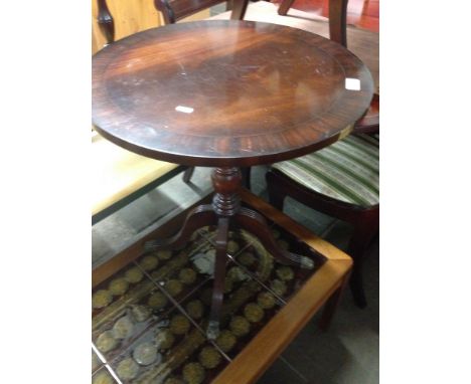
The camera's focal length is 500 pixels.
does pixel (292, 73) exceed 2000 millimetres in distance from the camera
Nope.

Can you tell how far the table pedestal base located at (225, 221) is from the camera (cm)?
104.6

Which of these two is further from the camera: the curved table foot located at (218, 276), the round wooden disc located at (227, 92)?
curved table foot

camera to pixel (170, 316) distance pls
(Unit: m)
0.986

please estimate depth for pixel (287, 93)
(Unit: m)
0.840

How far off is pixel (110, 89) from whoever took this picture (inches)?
32.8

